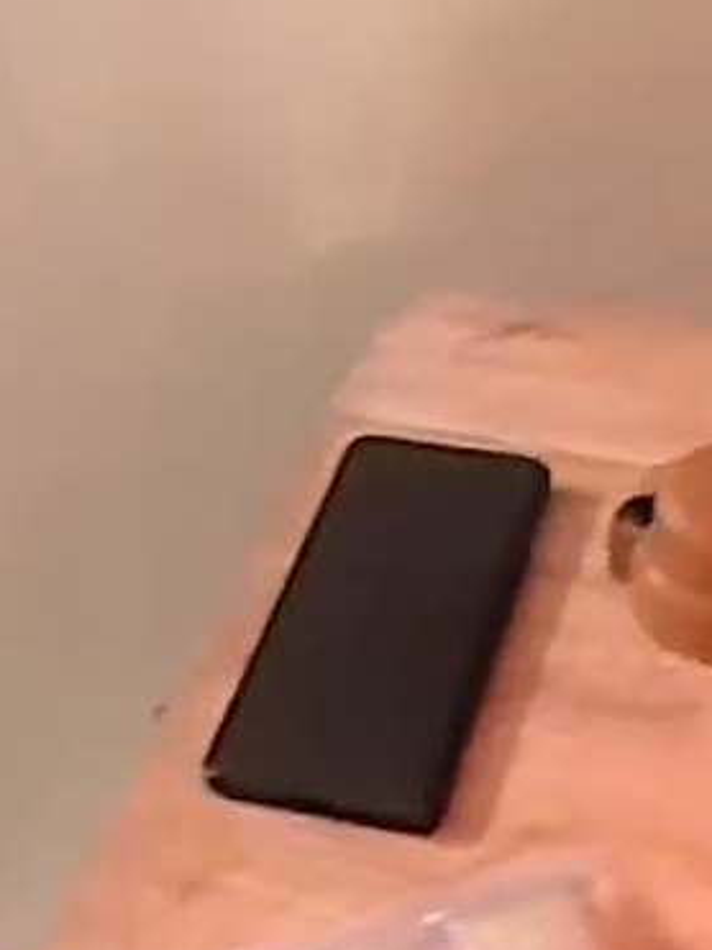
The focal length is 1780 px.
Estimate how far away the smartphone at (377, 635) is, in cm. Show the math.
Opposite edges: (443, 443), (317, 819)
True size across the line of sight: about 13.1 cm
Size in the image = sqrt((443 - 317)^2 + (819 - 443)^2) = 397 px
Distance from the camera = focal length * true size / size in the image = 1780 * 13.1 / 397 = 58.7 cm
